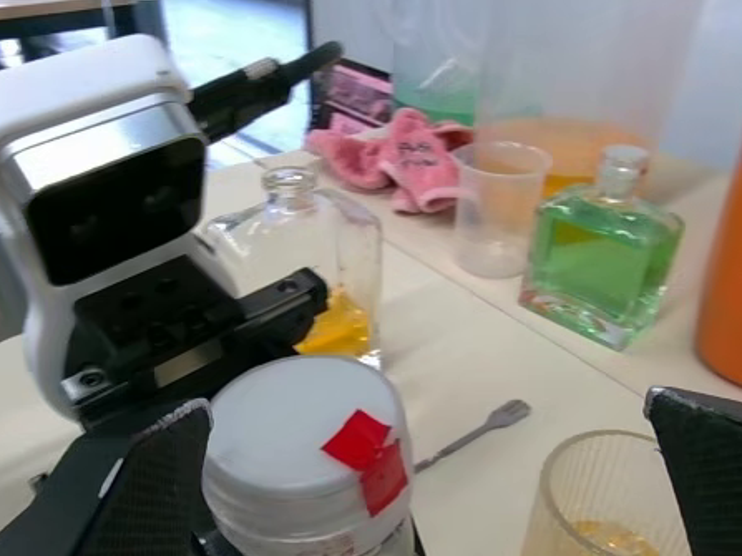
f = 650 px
closer to camera: the green square bottle or the white cap located at (288, 503)?
The white cap.

Teleop here, how wide is the green square bottle so I can set the jaws in centimeters? No need to be exact.
~9 cm.

What's the 3D distance the little yellow liquid located at (342, 331) to the white cap located at (288, 503) in centimeters? No need to be exact.
~28 cm.

Please tell me the depth of the little yellow liquid located at (342, 331) as seen from the camera. Answer in centimeters. No need to be exact.
~39 cm.

